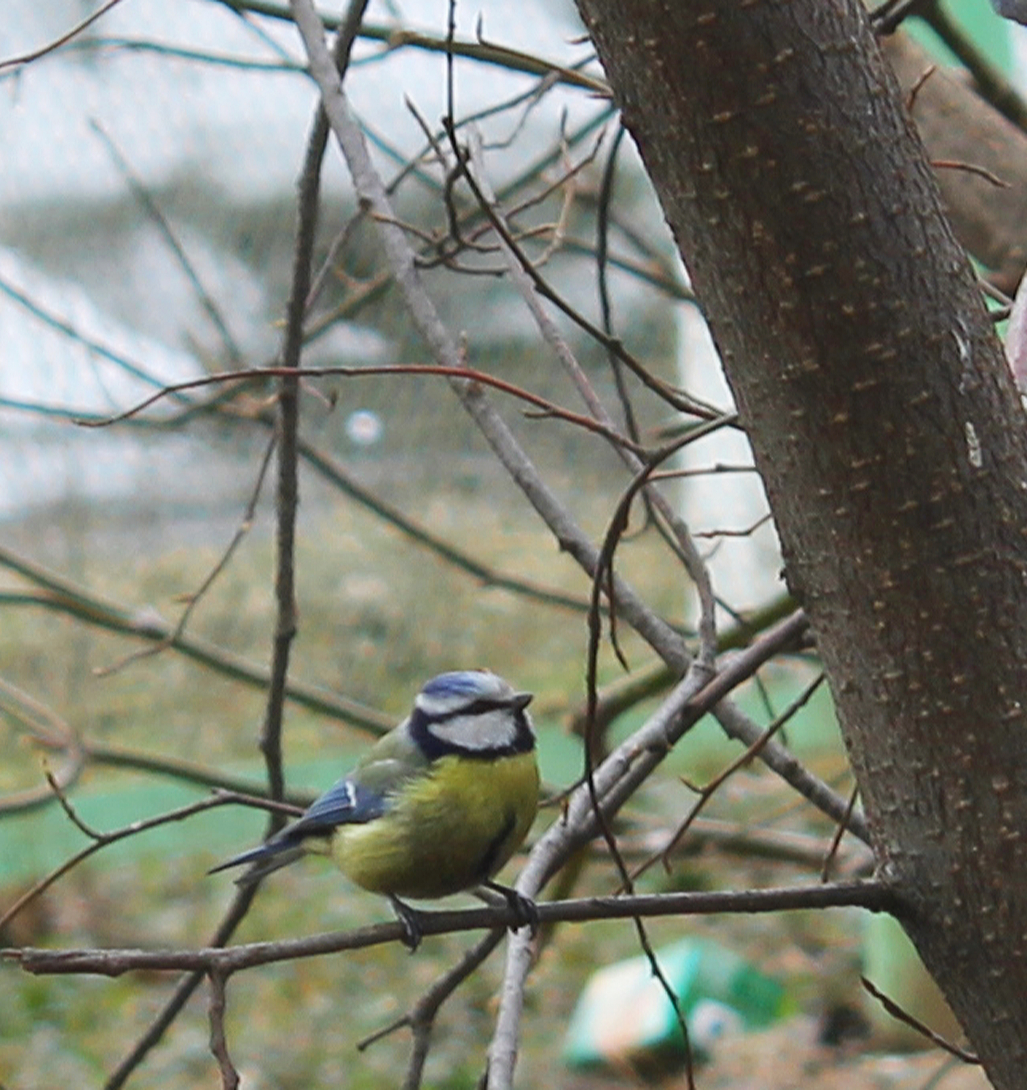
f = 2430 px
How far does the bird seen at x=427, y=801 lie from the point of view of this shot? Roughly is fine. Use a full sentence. The bird seen at x=427, y=801 has a depth from the camera of 75cm.
